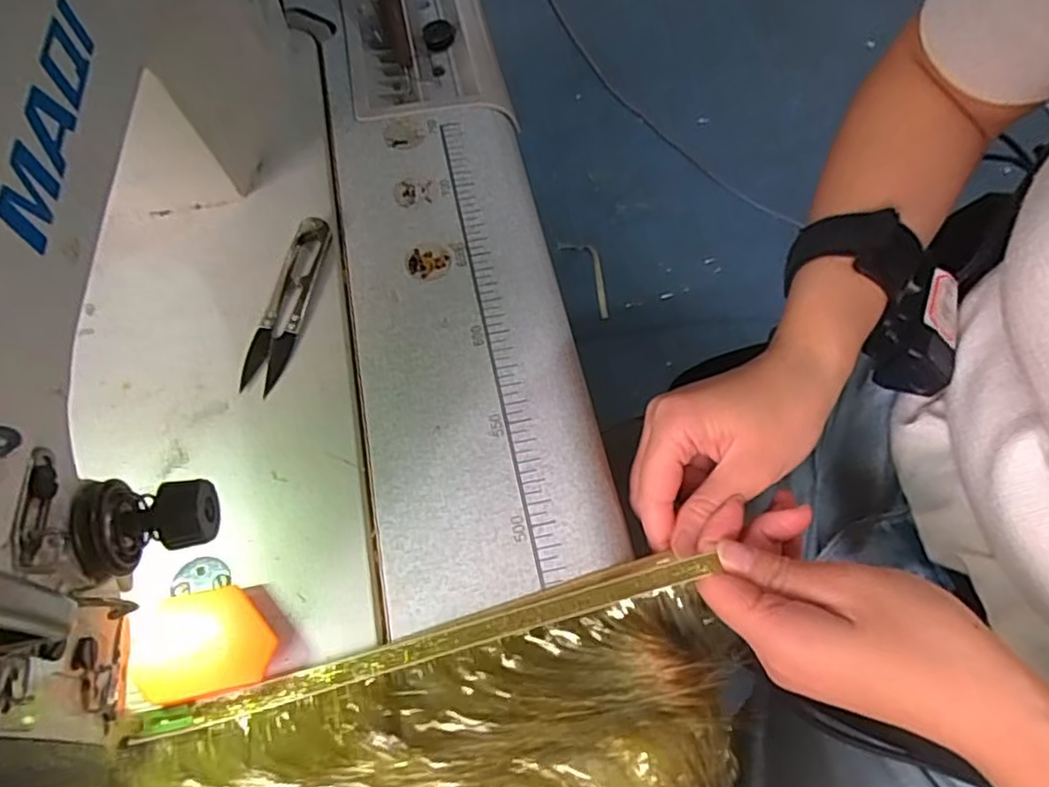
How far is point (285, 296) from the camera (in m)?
0.335
